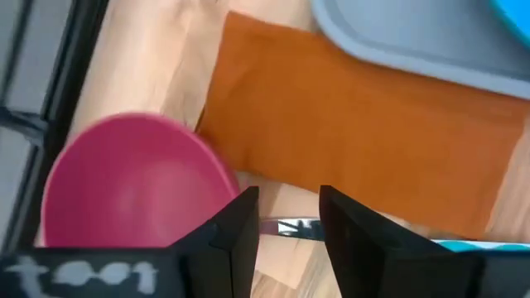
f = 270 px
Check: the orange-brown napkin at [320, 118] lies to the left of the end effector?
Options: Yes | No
No
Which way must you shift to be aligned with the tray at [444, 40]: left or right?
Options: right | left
right
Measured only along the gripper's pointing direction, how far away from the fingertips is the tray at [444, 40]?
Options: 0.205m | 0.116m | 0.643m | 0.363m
0.116m
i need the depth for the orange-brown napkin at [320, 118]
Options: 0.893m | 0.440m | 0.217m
0.217m
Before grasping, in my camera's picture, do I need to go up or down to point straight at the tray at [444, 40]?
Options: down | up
up
